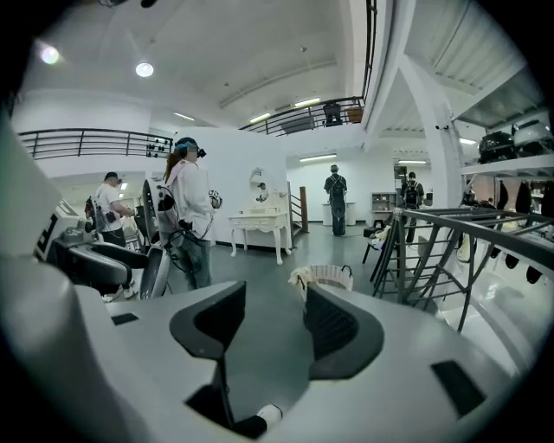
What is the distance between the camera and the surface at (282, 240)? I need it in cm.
217.8 cm.
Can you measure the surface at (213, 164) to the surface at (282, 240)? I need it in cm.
226.2 cm.
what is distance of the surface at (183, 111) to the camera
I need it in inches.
147.4 in.
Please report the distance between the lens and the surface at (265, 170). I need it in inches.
85.3 in.
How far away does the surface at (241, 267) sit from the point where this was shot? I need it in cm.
183.1 cm.
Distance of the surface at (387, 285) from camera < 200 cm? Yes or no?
Yes.
